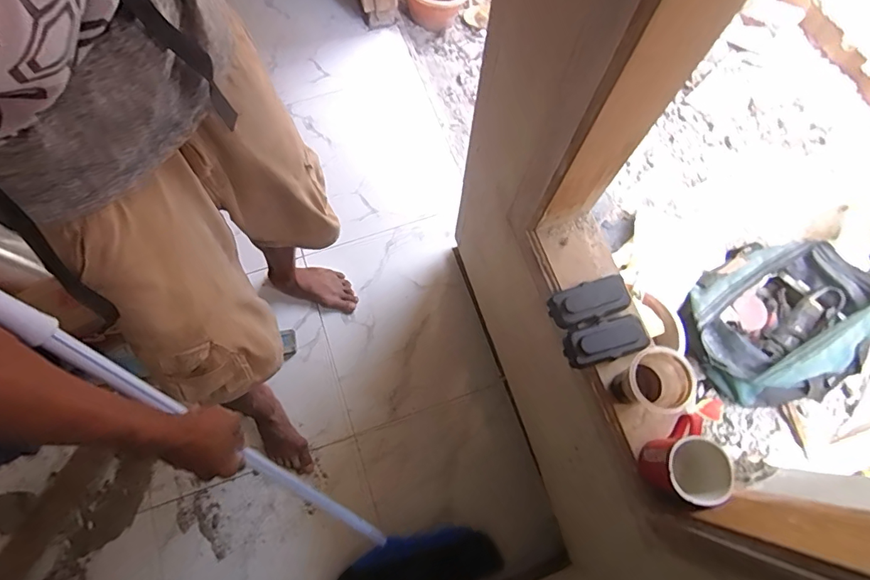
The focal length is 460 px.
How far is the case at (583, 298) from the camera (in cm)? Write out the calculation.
Endpoints: (549, 315), (627, 288)
Actual size ≈ 11.1 cm
Size in the image = √((627 - 549)² + (315 - 288)²) = 83 px
Distance from the camera = focal length × actual size / size in the image = 460 × 11.1 / 83 = 61.5 cm
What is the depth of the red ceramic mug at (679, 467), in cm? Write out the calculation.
Endpoints: (640, 449), (733, 490)
Actual size ≈ 11.7 cm
Size in the image = √((733 - 640)² + (490 - 449)²) = 102 px
Distance from the camera = focal length × actual size / size in the image = 460 × 11.7 / 102 = 52.8 cm
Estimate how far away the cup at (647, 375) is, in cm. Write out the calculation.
Endpoints: (608, 385), (697, 385)
Actual size ≈ 10.7 cm
Size in the image = 697 - 608 = 89 px
Distance from the camera = focal length × actual size / size in the image = 460 × 10.7 / 89 = 55.3 cm
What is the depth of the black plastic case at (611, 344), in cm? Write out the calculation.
Endpoints: (564, 355), (645, 327)
Actual size ≈ 11.1 cm
Size in the image = √((645 - 564)² + (355 - 327)²) = 86 px
Distance from the camera = focal length × actual size / size in the image = 460 × 11.1 / 86 = 59.4 cm
